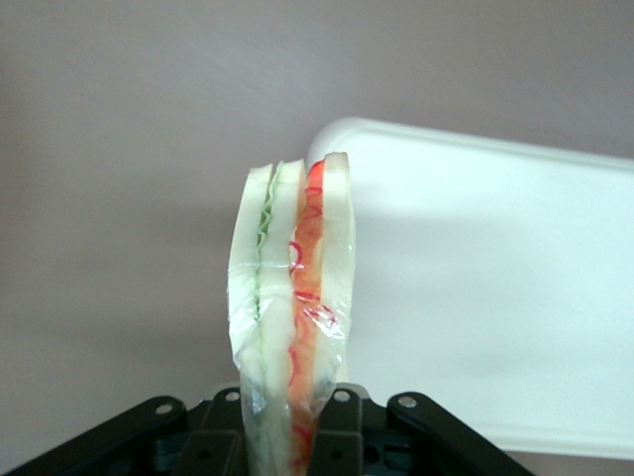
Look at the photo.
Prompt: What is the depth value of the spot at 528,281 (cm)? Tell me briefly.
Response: Its depth is about 31.8 cm.

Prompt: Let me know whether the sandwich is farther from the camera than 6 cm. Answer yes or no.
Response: yes

